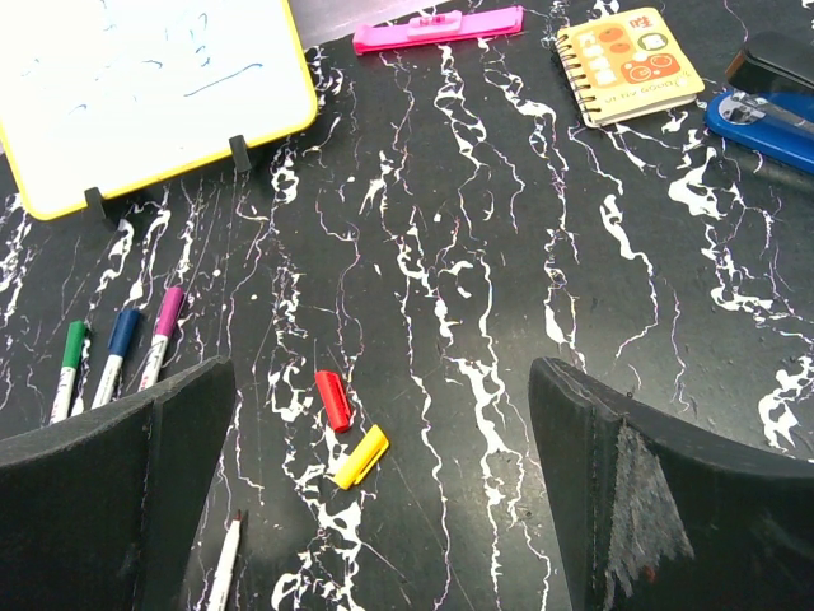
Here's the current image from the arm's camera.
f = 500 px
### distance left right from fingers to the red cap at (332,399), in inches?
Maybe 1.5 in left.

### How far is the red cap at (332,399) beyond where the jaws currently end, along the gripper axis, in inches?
3.2 in.

